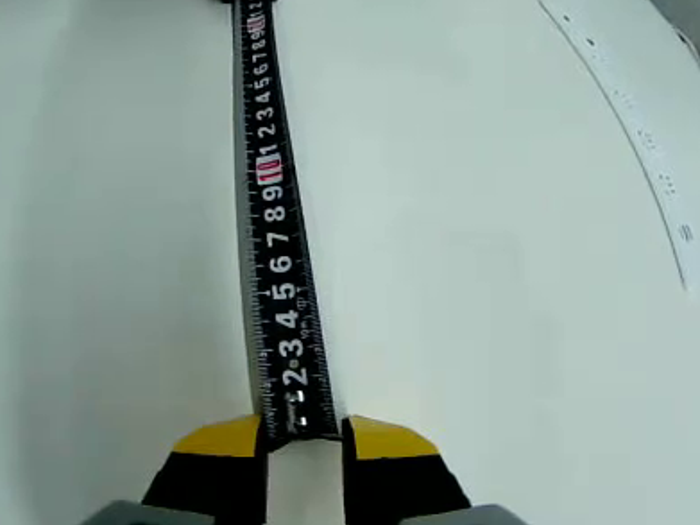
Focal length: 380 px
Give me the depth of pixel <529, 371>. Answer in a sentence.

The estimated depth of pixel <529, 371> from the camera is 6.2 inches.

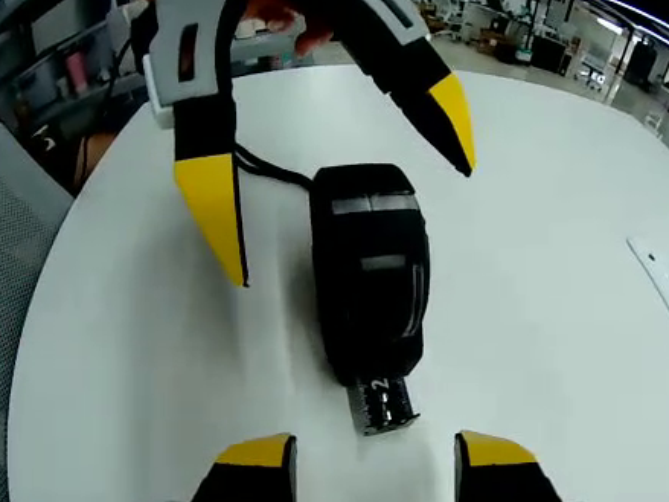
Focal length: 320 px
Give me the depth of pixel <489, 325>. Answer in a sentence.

The estimated depth of pixel <489, 325> from the camera is 6.8 inches.

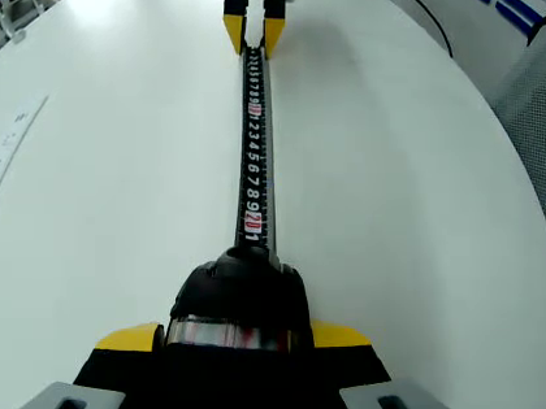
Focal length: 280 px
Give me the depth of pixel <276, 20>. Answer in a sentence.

The estimated depth of pixel <276, 20> from the camera is 9.2 inches.

